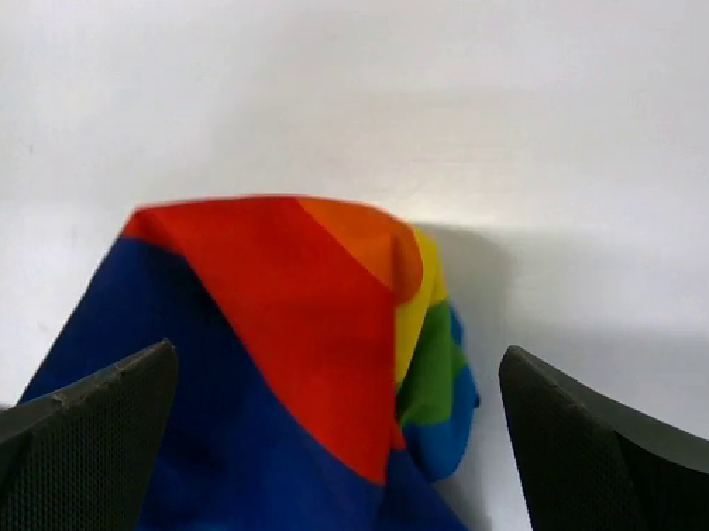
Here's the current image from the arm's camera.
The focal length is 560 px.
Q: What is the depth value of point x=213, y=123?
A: Maybe 18.0 inches.
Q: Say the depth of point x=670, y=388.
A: Point x=670, y=388 sits about 12.9 inches away.
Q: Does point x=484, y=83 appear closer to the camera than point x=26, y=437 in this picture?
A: no
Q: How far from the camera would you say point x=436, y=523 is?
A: It's about 13.6 inches away.
